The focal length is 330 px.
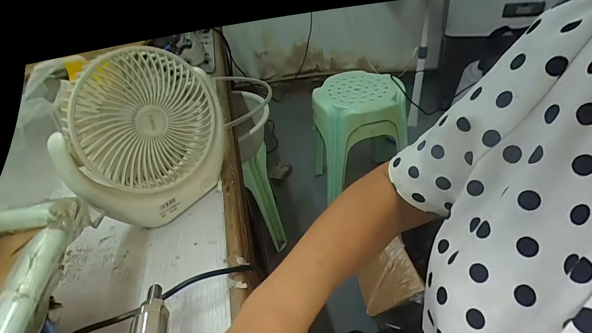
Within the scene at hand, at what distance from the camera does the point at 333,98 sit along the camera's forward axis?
1036 mm

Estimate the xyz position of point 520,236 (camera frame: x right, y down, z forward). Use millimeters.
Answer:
(130, 41, 189)

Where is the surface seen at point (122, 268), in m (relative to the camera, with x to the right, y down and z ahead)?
(-0.209, 0.123, 0.391)

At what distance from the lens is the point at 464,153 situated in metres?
0.241

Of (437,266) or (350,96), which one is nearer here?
(437,266)

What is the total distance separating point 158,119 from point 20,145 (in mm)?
243

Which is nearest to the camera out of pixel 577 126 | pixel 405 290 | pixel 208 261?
pixel 577 126

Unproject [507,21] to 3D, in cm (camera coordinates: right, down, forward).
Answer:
(69.1, -47.6, 106.5)

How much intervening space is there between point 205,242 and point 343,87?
0.781 meters

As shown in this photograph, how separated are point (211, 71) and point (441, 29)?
3.555 ft

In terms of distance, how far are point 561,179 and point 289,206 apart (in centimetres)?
143.4

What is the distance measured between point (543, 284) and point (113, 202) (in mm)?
396

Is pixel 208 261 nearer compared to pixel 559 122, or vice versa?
pixel 559 122

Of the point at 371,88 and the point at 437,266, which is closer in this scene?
the point at 437,266

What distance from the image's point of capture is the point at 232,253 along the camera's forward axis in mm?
376

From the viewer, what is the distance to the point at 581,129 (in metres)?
0.173

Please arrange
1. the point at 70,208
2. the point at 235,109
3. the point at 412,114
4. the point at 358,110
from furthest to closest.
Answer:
the point at 412,114 > the point at 235,109 > the point at 358,110 > the point at 70,208

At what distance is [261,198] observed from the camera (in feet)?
3.790

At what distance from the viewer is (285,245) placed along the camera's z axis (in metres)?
1.239

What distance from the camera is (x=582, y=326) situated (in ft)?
0.448

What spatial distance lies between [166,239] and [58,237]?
15.4cm

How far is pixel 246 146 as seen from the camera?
94.1 centimetres

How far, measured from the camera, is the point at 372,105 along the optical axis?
960 mm
